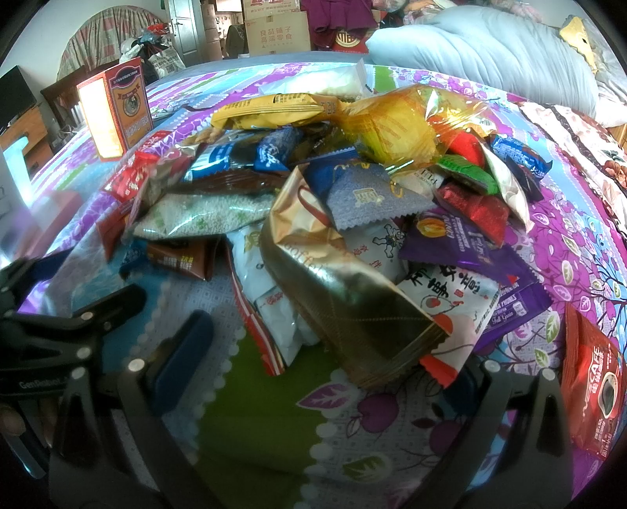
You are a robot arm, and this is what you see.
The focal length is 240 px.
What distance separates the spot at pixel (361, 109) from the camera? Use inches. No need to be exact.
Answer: about 4 inches
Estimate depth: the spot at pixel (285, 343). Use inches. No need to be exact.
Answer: about 3 inches
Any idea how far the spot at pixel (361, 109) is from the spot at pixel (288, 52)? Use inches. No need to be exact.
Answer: about 62 inches
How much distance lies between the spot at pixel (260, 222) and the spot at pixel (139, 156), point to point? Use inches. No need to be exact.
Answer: about 8 inches
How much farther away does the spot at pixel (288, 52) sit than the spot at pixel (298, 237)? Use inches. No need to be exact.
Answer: about 42 inches
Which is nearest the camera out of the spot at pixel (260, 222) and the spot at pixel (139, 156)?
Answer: the spot at pixel (260, 222)
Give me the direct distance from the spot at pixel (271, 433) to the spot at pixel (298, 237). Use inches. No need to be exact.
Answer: about 3 inches
